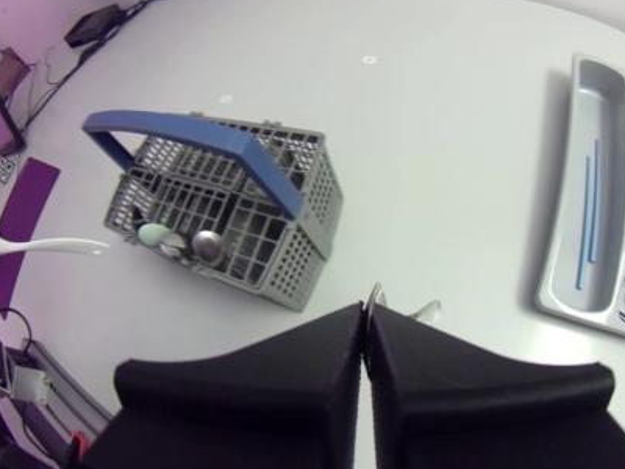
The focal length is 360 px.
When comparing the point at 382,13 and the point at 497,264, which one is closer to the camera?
the point at 497,264

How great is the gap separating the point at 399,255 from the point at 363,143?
0.510 ft

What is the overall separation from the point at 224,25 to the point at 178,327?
59.1cm

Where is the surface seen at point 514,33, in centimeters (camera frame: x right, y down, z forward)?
(32.2, -33.4, 44.8)

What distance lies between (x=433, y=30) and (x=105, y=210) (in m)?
0.618

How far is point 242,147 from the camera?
21.0cm

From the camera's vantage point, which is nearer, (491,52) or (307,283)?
(307,283)

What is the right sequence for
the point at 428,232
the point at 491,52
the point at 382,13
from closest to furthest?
the point at 428,232, the point at 491,52, the point at 382,13

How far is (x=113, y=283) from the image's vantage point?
46.7 centimetres

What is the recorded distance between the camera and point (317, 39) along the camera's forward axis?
540mm

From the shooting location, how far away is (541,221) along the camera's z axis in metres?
0.338

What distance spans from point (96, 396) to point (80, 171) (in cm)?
42.1

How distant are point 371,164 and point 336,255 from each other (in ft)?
0.393

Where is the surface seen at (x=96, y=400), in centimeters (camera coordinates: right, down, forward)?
(-32.5, 24.0, 40.7)

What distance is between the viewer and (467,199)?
37.2 cm

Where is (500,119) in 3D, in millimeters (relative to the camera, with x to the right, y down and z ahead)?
(241, -150, 397)

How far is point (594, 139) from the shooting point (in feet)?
1.142

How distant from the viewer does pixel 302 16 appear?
1.907ft

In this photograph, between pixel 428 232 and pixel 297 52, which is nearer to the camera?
pixel 428 232

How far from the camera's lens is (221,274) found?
0.281m

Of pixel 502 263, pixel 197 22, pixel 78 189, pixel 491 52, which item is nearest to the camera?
pixel 502 263

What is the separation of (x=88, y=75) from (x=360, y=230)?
87.7cm

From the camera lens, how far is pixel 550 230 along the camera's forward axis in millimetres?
331
